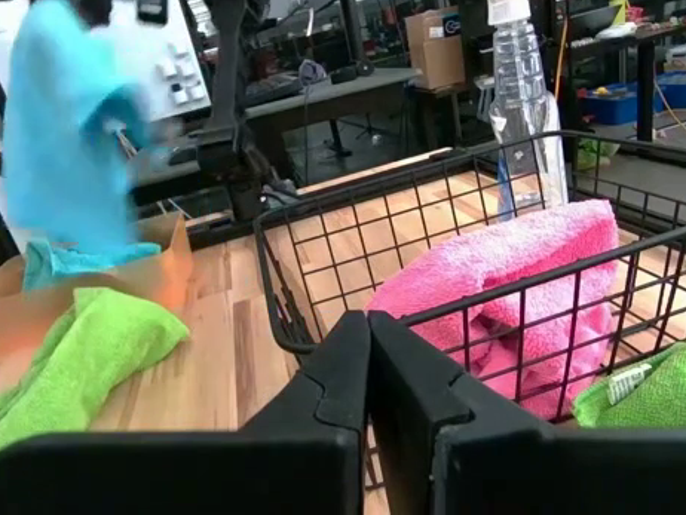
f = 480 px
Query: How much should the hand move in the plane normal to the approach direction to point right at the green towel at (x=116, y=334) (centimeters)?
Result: left 19.3 and down 16.2
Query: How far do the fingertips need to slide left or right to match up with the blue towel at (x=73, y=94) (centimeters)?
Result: left 22.6
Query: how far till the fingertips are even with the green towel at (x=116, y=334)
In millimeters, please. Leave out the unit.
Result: 271
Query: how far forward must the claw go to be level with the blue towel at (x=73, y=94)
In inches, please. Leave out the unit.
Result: 13.1
